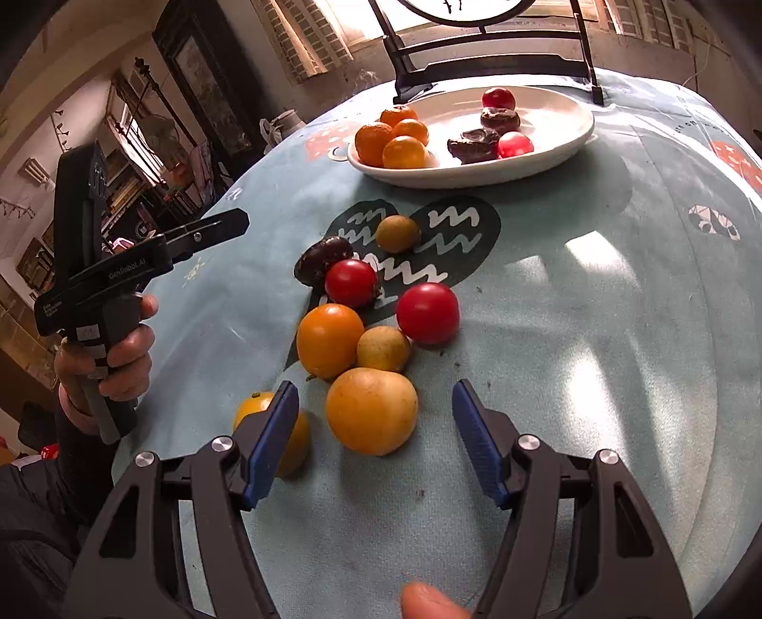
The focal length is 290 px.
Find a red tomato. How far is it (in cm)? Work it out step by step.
Pixel: (427, 310)
Edge pixels: (396, 313), (459, 313)
Size in pixels = 459 - 396 = 63 px
Physical size ≈ 3.0 cm
Distance from the camera = focal length · physical size / size in pixels = 290 · 3.0 / 63 = 13.8 cm
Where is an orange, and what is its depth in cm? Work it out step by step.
Pixel: (329, 332)
Edge pixels: (316, 376), (338, 304)
Size in pixels = √((338 - 316)² + (376 - 304)²) = 75 px
Physical size ≈ 3.9 cm
Distance from the camera = focal length · physical size / size in pixels = 290 · 3.9 / 75 = 15.1 cm
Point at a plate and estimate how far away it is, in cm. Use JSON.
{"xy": [559, 125], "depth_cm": 21.0}
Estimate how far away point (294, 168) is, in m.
0.386
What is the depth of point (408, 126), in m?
0.241
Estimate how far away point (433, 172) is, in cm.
17.9
